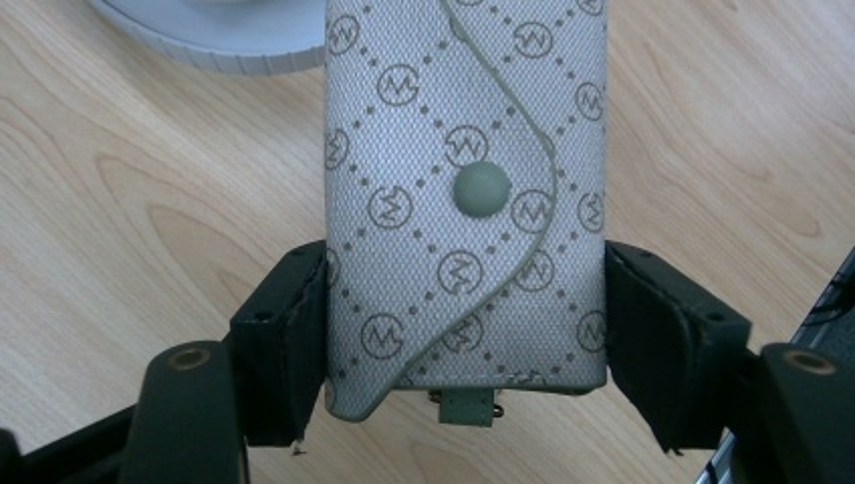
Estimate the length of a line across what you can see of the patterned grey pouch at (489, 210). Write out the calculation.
True size ≈ 5.5 cm
Opposite edges: (327, 210), (601, 210)
Apparent size = 601 - 327 = 274 px
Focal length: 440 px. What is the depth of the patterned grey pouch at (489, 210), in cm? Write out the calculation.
Depth = focal length · true size / apparent size = 440 · 5.5 / 274 = 8.8 cm
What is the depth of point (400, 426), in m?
0.188
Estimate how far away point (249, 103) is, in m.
0.190
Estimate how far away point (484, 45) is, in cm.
8.4
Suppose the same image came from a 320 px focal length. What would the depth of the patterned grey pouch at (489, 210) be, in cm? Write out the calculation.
Depth = focal length · true size / apparent size = 320 · 5.5 / 274 = 6.4 cm
